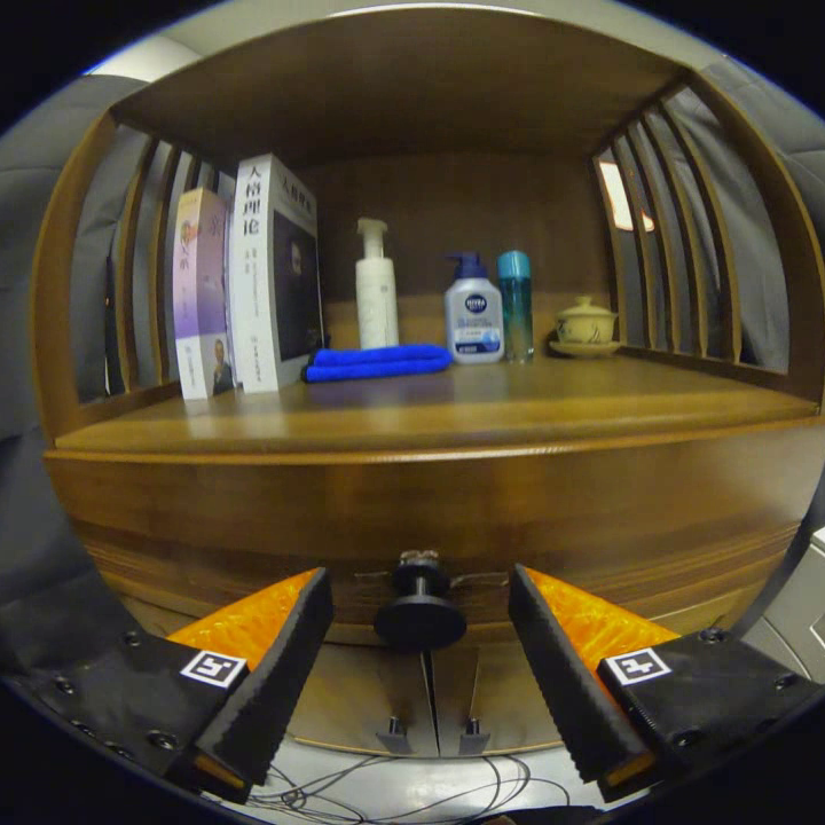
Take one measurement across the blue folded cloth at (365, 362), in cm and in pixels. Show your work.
True size: about 13.5 cm
Edge pixels: (307, 367), (450, 355)
Size in the image = sqrt((450 - 307)^2 + (367 - 355)^2) = 144 px
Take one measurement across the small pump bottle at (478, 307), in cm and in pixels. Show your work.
True size: about 6.1 cm
Edge pixels: (444, 309), (502, 307)
Size in the image = sqrt((502 - 444)^2 + (309 - 307)^2) = 58 px
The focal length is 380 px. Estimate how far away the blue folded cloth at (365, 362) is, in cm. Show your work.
Depth = focal length * true size / size in the image = 380 * 13.5 / 144 = 35.6 cm
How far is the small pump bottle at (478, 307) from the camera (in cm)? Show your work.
Depth = focal length * true size / size in the image = 380 * 6.1 / 58 = 40.0 cm
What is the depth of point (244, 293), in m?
0.280
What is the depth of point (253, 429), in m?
0.179
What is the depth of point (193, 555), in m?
0.172
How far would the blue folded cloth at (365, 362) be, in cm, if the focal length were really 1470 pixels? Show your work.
Depth = focal length * true size / size in the image = 1470 * 13.5 / 144 = 137.8 cm
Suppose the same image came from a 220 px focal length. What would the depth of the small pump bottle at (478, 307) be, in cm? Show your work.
Depth = focal length * true size / size in the image = 220 * 6.1 / 58 = 23.1 cm
